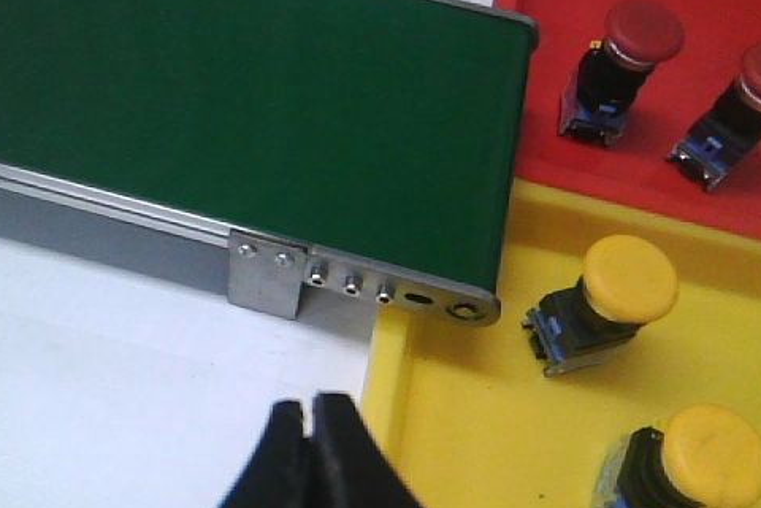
### Which side edge of the frame is the red cap located at (641, 26) closest to: left or right?
(A) left (B) right
(B) right

### Where would the yellow tray located at (500, 445) land, bottom or top, once the image is given a quarter-turn clockwise?
(A) top (B) bottom
(B) bottom

